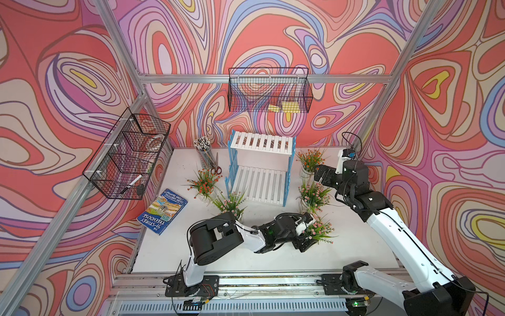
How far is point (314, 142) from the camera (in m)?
1.260
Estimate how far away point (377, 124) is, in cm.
106.1
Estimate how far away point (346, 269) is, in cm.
67.8
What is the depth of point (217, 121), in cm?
111.9
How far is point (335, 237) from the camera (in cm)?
71.4
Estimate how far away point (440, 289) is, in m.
0.381
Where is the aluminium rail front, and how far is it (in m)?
(302, 293), 0.740 m
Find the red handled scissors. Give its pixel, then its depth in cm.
(217, 170), 111.1 cm
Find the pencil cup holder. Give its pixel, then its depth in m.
(202, 144), 0.986 m
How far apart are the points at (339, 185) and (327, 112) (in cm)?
60.3
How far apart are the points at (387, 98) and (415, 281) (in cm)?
87.4
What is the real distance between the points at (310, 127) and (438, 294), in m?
0.933
